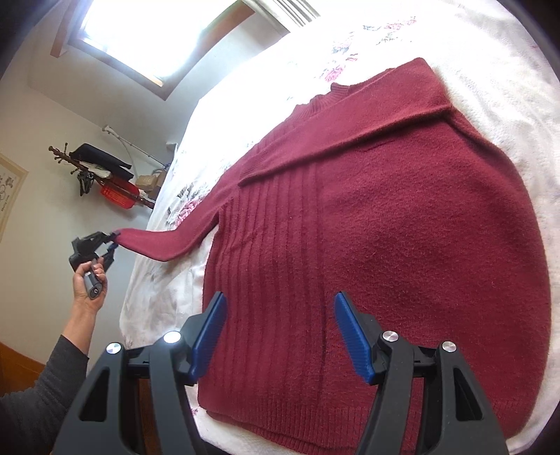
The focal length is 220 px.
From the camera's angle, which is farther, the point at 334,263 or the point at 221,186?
the point at 221,186

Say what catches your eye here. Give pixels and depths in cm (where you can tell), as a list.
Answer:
- dark red knit sweater [403, 217]: 19.4 cm
- white bed cover [508, 88]
- red basket [119, 196]: 181.7 cm

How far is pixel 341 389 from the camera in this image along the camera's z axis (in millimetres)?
173

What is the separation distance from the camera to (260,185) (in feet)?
1.301

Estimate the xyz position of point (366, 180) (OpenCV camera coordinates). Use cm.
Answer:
(10.6, -7.2, 24.2)

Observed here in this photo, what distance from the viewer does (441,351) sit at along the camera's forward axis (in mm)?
55

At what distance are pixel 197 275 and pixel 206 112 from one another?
1.109 m

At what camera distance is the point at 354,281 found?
21.3 centimetres

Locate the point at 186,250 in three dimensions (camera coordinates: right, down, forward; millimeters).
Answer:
(-230, 27, 489)

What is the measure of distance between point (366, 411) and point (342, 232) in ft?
0.650

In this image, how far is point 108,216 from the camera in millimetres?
1863

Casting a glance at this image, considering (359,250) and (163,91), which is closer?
(359,250)

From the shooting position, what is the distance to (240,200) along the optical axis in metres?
0.413

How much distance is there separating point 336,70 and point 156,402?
24.95 inches

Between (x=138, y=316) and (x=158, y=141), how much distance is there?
97.68 inches

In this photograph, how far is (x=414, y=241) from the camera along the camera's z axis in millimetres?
180

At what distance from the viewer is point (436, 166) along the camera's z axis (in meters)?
0.180

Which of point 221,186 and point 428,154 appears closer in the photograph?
point 428,154
